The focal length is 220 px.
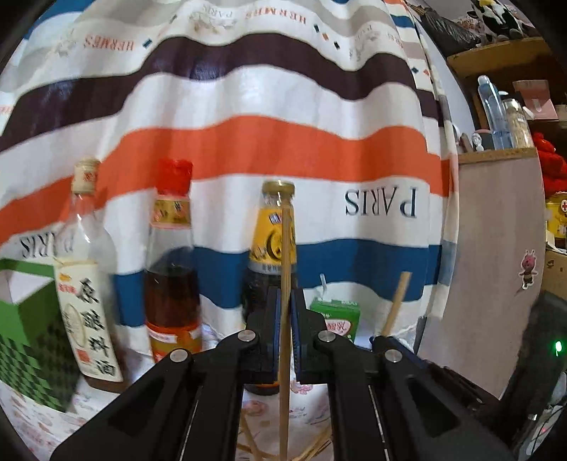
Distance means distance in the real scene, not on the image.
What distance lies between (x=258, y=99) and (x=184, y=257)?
0.178m

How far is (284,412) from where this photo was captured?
99 millimetres

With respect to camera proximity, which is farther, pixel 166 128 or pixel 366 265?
pixel 366 265

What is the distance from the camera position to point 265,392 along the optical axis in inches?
8.26

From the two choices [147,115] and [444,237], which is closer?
[147,115]

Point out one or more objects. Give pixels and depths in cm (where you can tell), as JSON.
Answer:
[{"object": "beige panel", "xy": [496, 266]}, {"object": "red-capped bottle", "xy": [172, 262], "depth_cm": 18.4}, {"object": "yellow label", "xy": [271, 248], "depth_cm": 20.3}, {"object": "green checked box", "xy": [25, 337]}, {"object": "wooden chopstick", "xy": [284, 319]}, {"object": "white label", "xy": [85, 269]}]

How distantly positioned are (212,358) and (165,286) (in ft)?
0.471

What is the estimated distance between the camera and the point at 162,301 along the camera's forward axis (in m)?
0.175

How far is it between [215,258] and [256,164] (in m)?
0.107

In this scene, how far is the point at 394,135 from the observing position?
21.2 centimetres

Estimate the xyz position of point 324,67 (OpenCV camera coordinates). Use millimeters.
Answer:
(59, -233, 231)

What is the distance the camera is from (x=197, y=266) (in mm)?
241

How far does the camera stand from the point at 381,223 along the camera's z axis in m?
0.242

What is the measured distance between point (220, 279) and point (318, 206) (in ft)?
0.476

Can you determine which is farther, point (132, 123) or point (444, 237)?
point (444, 237)

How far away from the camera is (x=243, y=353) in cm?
7.0

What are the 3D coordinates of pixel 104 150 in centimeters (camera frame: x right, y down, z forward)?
(-22.7, -11.0, 19.3)

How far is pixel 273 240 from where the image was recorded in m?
0.203
